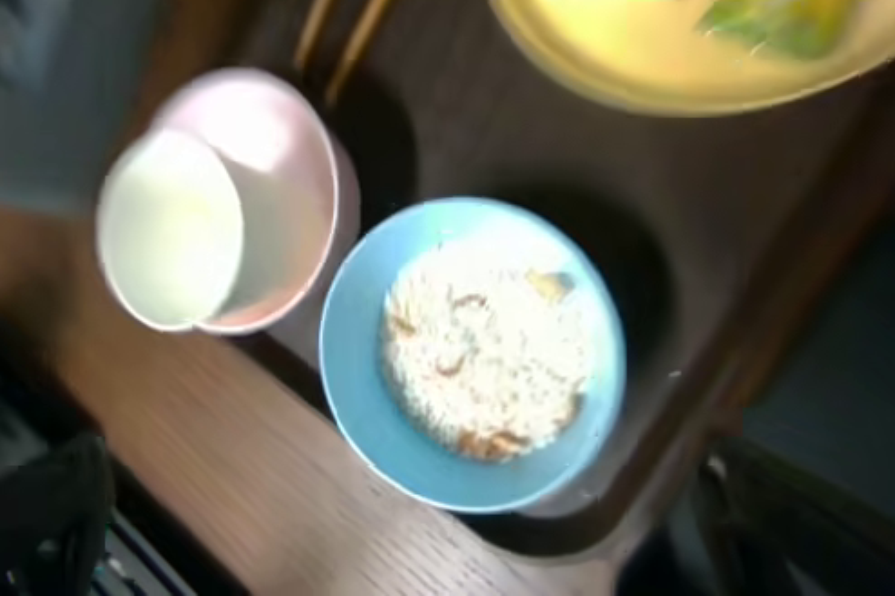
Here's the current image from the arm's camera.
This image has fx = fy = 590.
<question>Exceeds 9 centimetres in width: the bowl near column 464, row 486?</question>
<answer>yes</answer>
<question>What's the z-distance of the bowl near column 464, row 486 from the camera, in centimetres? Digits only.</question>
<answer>23.3</answer>
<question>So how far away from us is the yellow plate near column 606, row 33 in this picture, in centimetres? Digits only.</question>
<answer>24.4</answer>
